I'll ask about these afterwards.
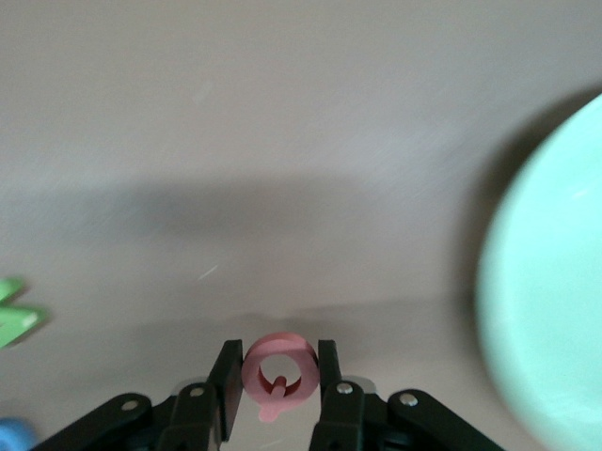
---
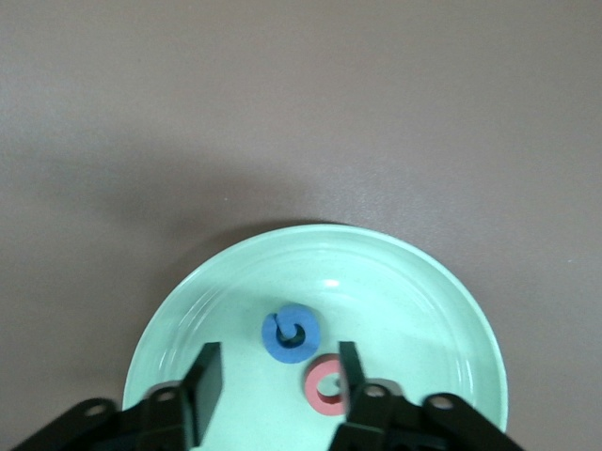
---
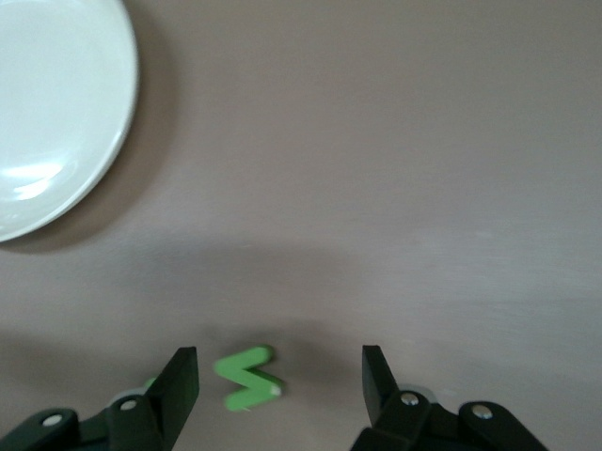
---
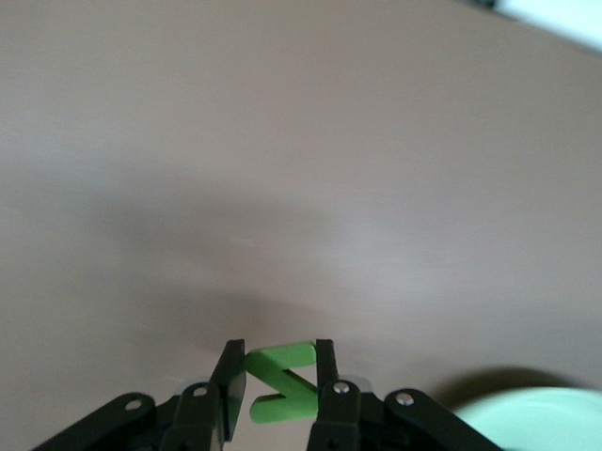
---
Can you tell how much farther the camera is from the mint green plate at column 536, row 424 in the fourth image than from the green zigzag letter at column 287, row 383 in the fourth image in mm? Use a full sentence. The extra depth of the mint green plate at column 536, row 424 in the fourth image over the green zigzag letter at column 287, row 383 in the fourth image is 60 mm.
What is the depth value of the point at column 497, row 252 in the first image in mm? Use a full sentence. The point at column 497, row 252 in the first image has a depth from the camera of 164 mm.
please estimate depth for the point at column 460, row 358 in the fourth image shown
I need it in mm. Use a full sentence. From the lens, the point at column 460, row 358 in the fourth image shown is about 221 mm away.
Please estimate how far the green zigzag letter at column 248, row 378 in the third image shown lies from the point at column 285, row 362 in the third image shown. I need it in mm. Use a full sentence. From the green zigzag letter at column 248, row 378 in the third image shown to the point at column 285, row 362 in the third image shown it is 23 mm.
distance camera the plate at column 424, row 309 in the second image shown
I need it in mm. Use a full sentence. In camera coordinates, the plate at column 424, row 309 in the second image shown has a depth of 200 mm.
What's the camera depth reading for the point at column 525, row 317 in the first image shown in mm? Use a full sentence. The point at column 525, row 317 in the first image shown is at a depth of 176 mm.
